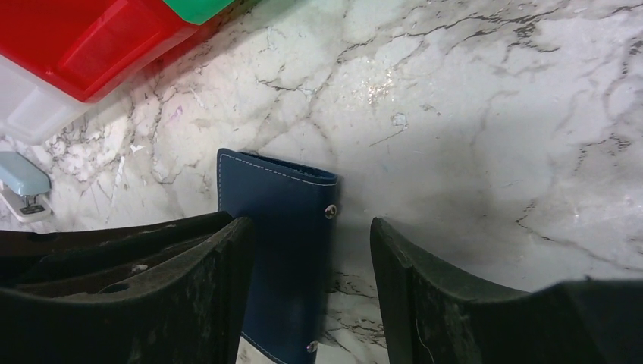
The distance from the camera to the light-blue stapler at (22, 186) is 33.9 centimeters.
The distance from the camera to point (556, 177) is 11.1 centimeters.
The distance from the camera to the navy card holder at (277, 228) is 16.5 centimeters.
The distance from the camera to point (393, 220) is 14.7 centimeters.
The distance from the camera to point (321, 283) is 16.5 centimeters.
The distance from the camera to point (502, 117) is 11.7 centimeters.
distance from the navy card holder at (277, 228) to the light-blue stapler at (22, 186) is roughly 34.0 centimeters
Point (560, 238) sits 11.4 centimeters from the camera.
